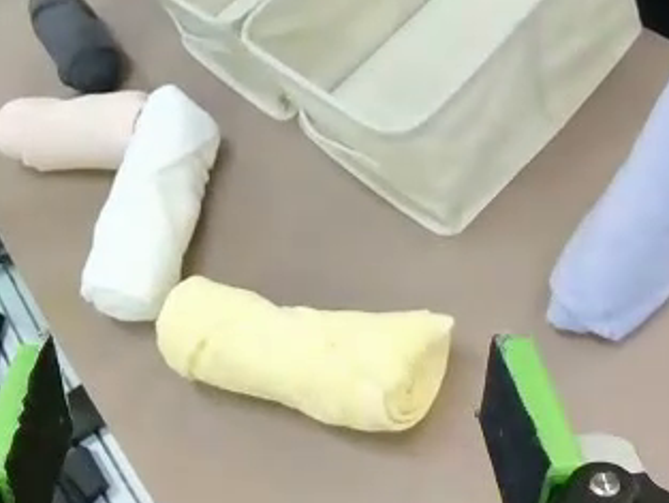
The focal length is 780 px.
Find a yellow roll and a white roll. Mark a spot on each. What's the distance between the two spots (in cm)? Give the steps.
Yellow roll: pixel (353, 369), depth ≈ 50.6 cm
White roll: pixel (144, 225), depth ≈ 67.4 cm
Offset across the image ≈ 18.2 cm
Depth offset = 67.4 − 50.6 = 16.8 cm
Distance = √(offset across the image² + depth offset²) = √(18.2² + 16.8²) = 24.8 cm
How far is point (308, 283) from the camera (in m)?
0.66
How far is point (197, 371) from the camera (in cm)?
58.2
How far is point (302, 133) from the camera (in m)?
0.76
